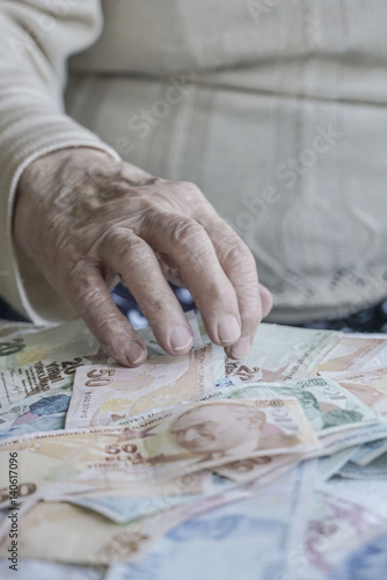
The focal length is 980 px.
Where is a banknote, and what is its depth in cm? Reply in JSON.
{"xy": [147, 502], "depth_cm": 43.3}
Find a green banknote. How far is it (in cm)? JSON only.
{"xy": [314, 403], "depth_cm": 50.2}
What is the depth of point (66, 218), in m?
0.62
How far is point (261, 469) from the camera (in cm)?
44.7
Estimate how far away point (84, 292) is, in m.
0.58
